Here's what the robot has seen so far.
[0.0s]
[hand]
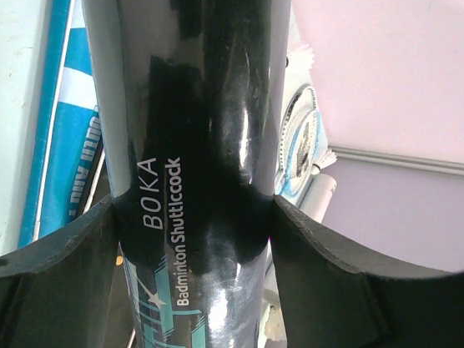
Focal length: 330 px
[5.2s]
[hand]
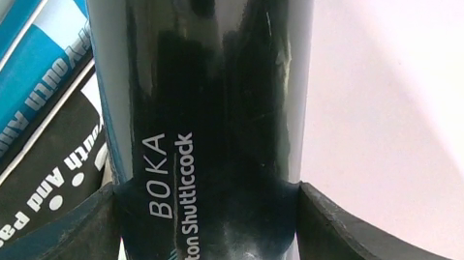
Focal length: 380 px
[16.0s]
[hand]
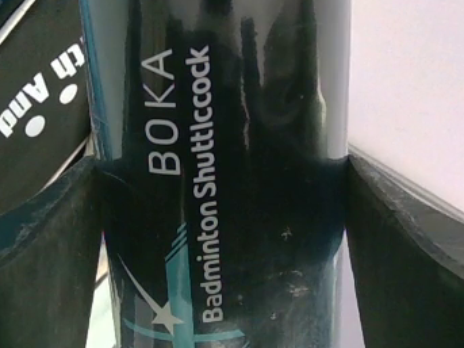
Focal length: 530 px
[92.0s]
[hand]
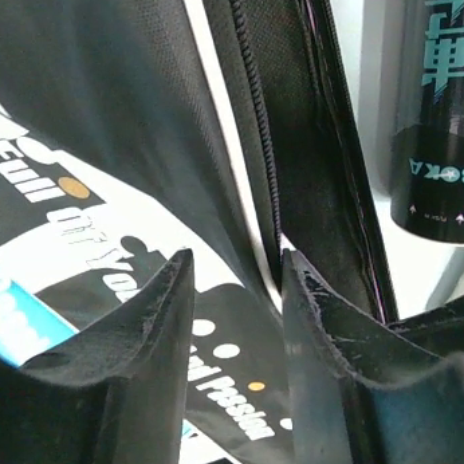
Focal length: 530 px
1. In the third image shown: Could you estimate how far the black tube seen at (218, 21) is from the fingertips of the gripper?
0.055 meters
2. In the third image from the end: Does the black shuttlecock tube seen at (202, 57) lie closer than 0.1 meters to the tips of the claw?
yes
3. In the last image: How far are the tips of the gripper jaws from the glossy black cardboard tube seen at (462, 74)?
0.168 meters
